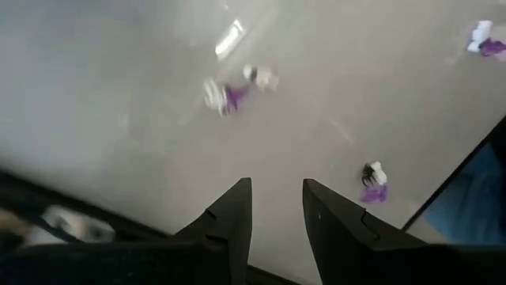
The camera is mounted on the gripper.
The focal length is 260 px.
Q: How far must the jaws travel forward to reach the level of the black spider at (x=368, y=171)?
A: Approximately 20.8 centimetres.
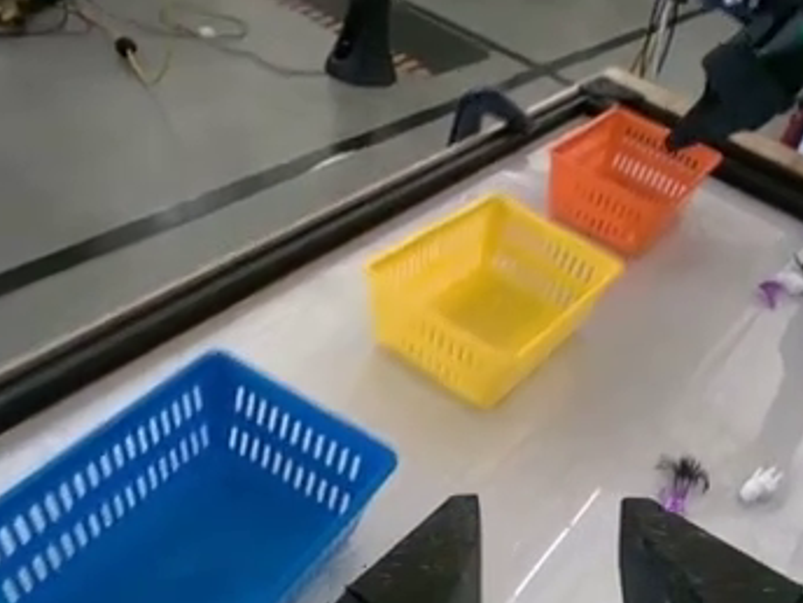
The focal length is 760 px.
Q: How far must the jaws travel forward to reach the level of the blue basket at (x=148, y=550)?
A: Approximately 20.9 centimetres.
